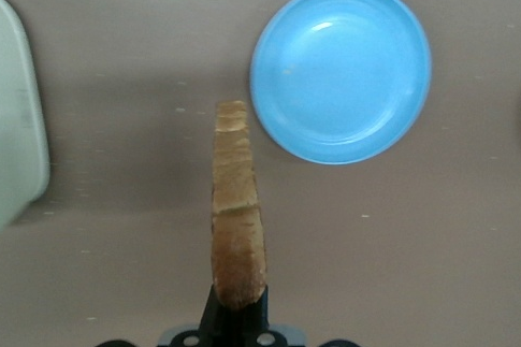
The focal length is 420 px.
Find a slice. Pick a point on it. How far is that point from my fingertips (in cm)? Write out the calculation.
Where the fingertips would meet: at (238, 307), depth ≈ 16.4 cm
Slice: at (237, 225), depth ≈ 13.7 cm
Forward = object depth - fingertip depth = 13.7 - 16.4 = -2.7 cm
Right of the fingertips ≈ 0.2 cm
Down from the fingertips ≈ -3.7 cm
Distance = √(forward² + right² + down²) = √((-2.7)² + 0.2² + (-3.7)²) = 4.6 cm
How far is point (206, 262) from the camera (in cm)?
53.5
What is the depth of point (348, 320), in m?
0.594
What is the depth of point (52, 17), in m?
0.420
